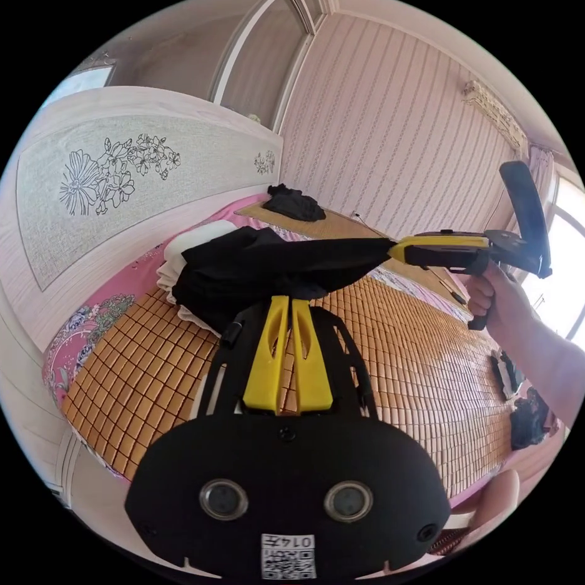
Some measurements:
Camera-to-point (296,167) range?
approximately 61.0 inches
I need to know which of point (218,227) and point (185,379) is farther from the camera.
point (218,227)
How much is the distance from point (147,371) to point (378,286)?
approximately 34.4 inches
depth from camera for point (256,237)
approximately 18.2 inches
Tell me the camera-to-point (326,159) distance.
approximately 57.1 inches
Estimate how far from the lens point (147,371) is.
approximately 9.9 inches
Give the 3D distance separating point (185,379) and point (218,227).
approximately 13.9 inches
